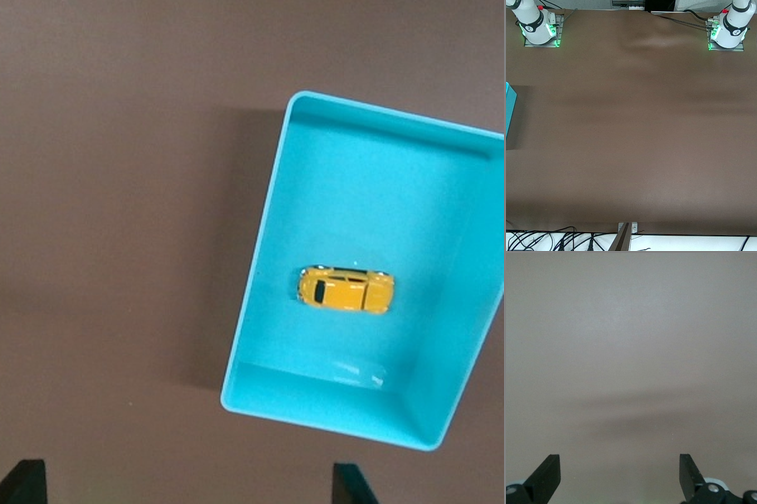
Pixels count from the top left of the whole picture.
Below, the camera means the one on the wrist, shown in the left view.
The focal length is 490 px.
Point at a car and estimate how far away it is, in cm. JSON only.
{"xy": [345, 290], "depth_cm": 53.1}
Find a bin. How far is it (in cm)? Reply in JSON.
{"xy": [450, 407], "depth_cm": 49.7}
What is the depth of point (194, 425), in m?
0.64
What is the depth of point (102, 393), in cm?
62.9
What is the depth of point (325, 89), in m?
0.51
